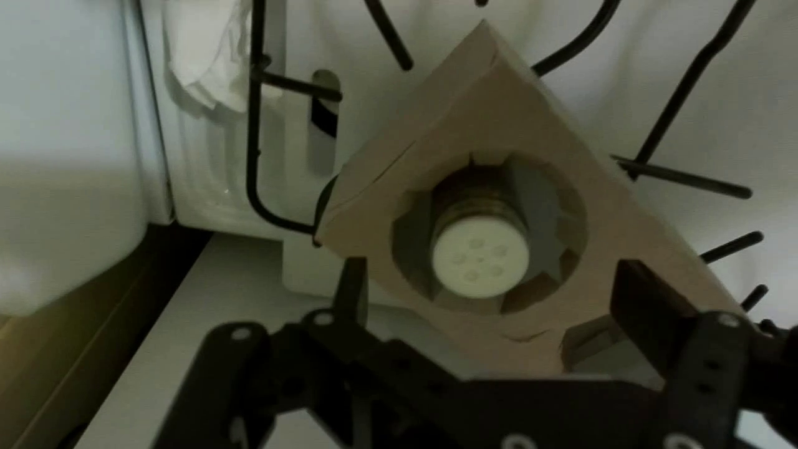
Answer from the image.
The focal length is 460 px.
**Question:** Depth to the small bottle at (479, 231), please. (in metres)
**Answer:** 0.18 m from the camera.

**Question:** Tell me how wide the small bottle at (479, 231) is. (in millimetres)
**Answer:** 37 mm or so.

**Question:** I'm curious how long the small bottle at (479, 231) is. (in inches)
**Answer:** It's about 2 in long.

